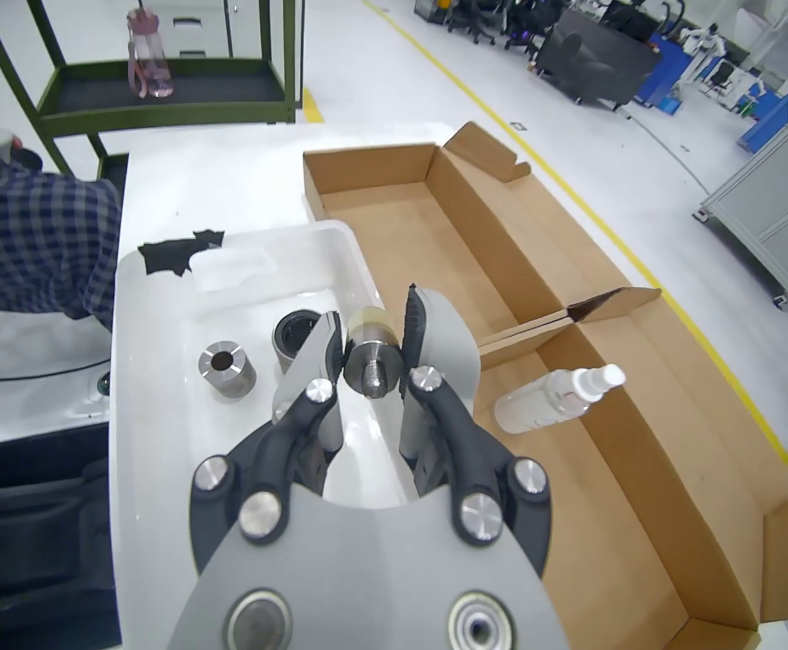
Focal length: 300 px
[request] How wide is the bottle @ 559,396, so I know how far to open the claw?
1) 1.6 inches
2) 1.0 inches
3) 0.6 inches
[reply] 1
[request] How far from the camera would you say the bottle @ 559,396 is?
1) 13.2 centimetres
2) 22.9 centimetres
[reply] 2
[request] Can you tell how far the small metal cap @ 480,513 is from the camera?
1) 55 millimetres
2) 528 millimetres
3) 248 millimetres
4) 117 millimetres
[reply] 1
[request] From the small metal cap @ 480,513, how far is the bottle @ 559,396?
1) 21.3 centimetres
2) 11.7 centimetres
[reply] 1
